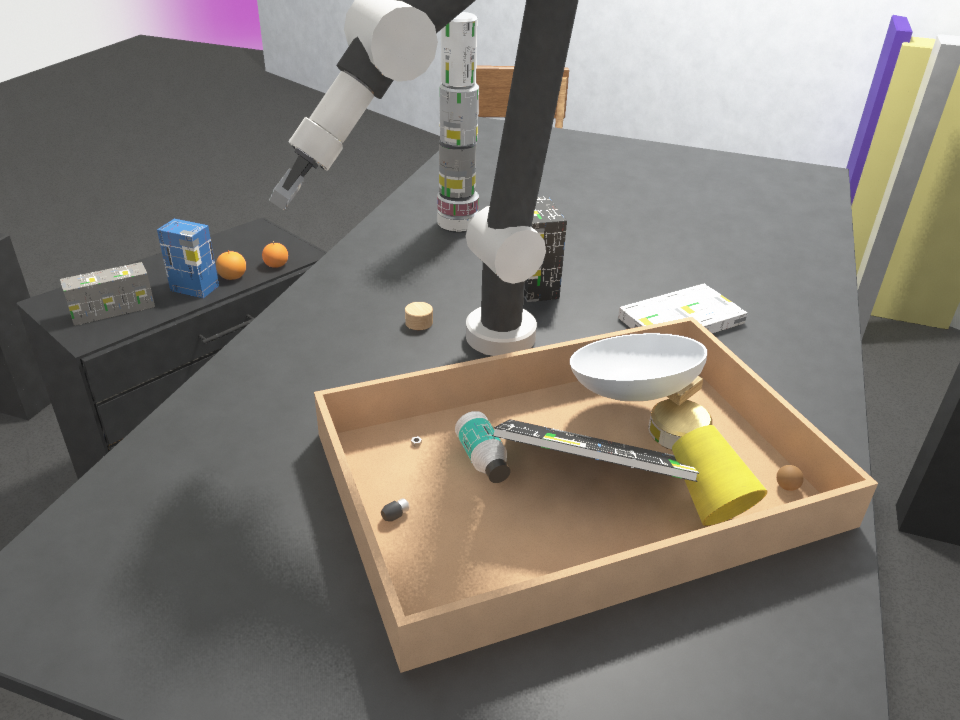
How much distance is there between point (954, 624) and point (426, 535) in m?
1.636

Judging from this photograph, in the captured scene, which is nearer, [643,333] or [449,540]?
[449,540]

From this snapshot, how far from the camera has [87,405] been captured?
72.07 inches

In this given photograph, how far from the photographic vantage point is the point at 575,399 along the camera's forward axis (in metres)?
1.216

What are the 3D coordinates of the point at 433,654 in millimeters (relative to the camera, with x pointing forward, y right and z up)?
(840, -48, -304)

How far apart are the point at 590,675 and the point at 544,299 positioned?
75.2 cm

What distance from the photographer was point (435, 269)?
5.051 feet

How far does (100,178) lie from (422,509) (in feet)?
12.132

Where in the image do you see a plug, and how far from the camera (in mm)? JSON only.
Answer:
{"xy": [394, 509], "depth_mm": 994}

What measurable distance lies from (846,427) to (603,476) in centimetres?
38.8

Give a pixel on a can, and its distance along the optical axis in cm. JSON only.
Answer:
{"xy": [459, 115], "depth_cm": 153.0}

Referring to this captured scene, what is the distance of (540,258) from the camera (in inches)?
48.66

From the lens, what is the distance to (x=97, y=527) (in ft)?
3.239

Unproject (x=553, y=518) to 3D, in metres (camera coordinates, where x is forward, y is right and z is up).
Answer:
(1.016, 0.092, -0.198)

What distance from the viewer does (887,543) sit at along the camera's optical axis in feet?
7.201

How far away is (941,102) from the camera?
2489mm

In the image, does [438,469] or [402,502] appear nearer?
[402,502]

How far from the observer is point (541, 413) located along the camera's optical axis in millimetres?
1187
